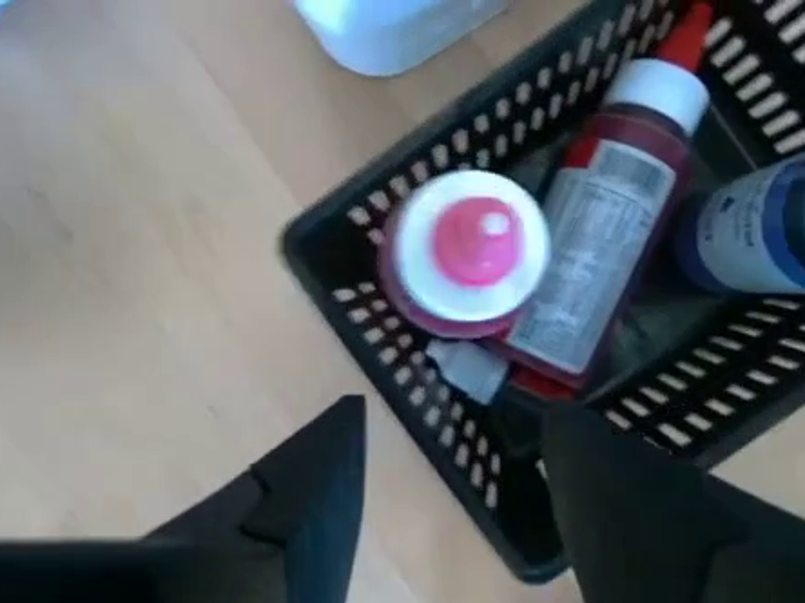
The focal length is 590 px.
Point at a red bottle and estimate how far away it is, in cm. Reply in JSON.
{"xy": [622, 174], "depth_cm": 15.9}
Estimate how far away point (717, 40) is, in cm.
17.1
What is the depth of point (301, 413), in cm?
20.7
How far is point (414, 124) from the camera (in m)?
0.202
